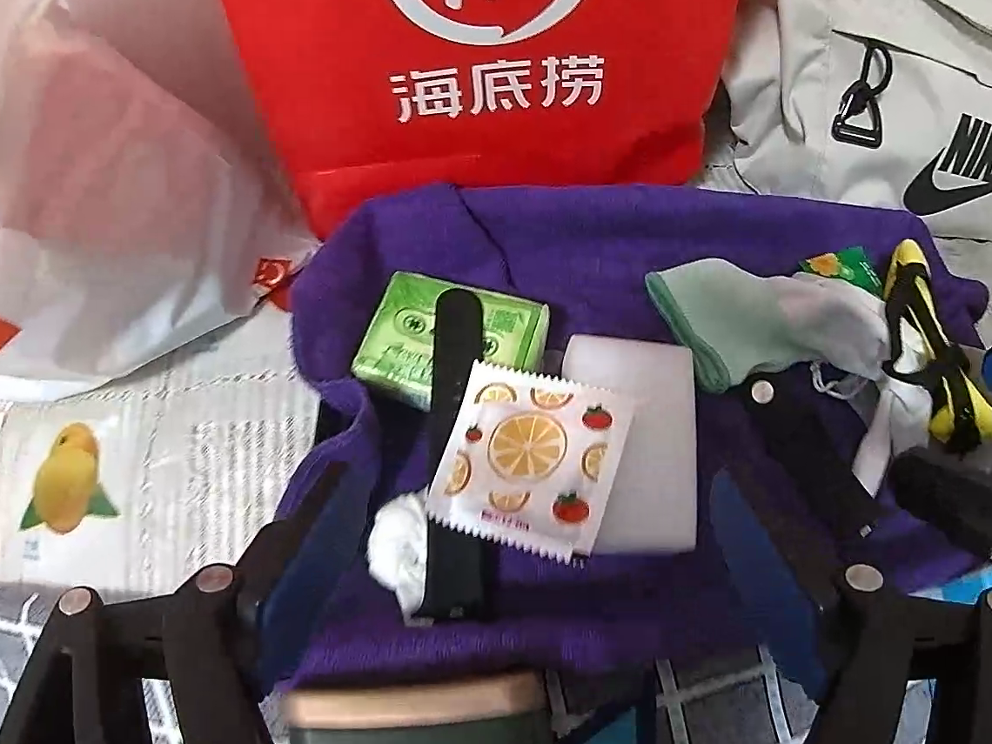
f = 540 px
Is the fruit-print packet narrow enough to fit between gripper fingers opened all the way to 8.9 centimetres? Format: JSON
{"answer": true}
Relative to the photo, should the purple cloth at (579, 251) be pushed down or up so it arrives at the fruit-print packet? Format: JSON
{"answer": "down"}
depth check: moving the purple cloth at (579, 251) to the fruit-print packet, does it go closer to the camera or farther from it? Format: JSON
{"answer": "closer"}
